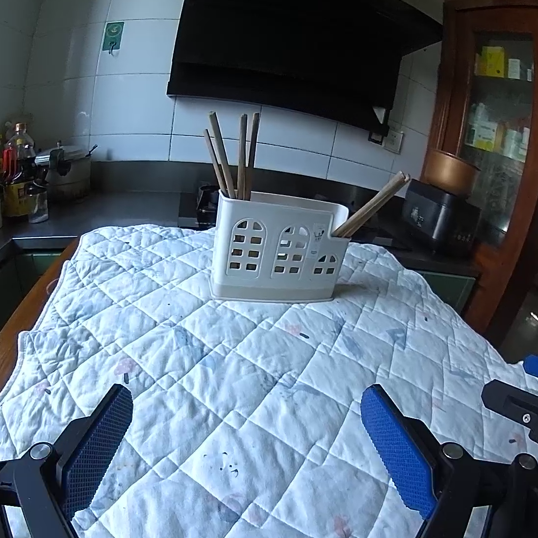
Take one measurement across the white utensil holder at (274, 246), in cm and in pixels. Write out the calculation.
True size ~ 15.5 cm
Edges: (276, 302), (286, 196)
Size in pixels = sqrt((286 - 276)**2 + (302 - 196)**2) = 106 px
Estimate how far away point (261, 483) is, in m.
0.201
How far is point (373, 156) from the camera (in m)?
1.148
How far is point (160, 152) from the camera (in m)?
1.011
